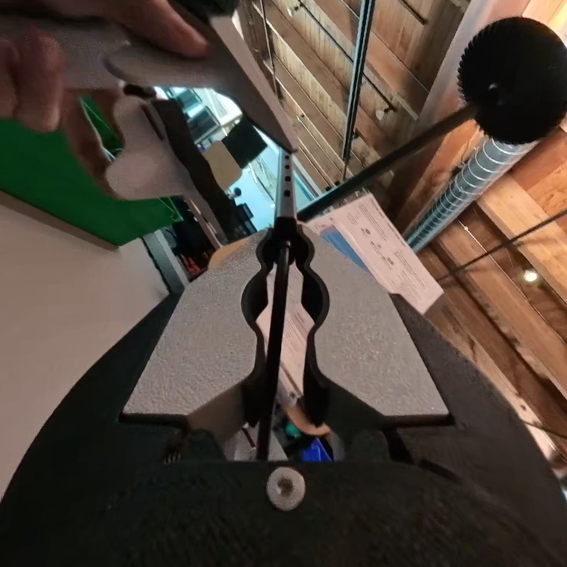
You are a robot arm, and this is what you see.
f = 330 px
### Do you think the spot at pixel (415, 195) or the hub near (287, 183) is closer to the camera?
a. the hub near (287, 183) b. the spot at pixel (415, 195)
a. the hub near (287, 183)

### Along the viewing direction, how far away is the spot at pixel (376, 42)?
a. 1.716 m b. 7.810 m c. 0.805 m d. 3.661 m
d. 3.661 m

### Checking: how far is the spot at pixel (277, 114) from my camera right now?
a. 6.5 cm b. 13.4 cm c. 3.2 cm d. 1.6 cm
b. 13.4 cm

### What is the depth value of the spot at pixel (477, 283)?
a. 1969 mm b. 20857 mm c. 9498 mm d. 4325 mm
d. 4325 mm

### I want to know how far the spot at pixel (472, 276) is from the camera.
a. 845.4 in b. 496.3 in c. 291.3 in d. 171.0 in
d. 171.0 in

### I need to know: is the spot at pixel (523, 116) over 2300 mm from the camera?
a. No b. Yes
a. No

